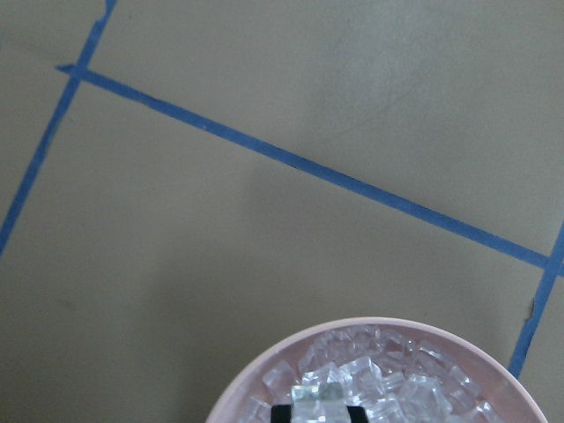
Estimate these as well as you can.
The spot at pixel (x=92, y=218) lies at roughly 32 centimeters from the camera.
The direct distance between the spot at pixel (x=10, y=62) and the spot at pixel (x=92, y=218) works out to 15 centimeters.
From where the picture was taken, the spot at pixel (x=538, y=14) is about 32 centimeters away.
The distance from the camera to the spot at pixel (x=180, y=312) is 32 centimeters.
The spot at pixel (x=180, y=312) and the spot at pixel (x=232, y=289) are 4 centimeters apart.
Along the camera's viewing axis, the spot at pixel (x=10, y=62) is 34 centimeters out.
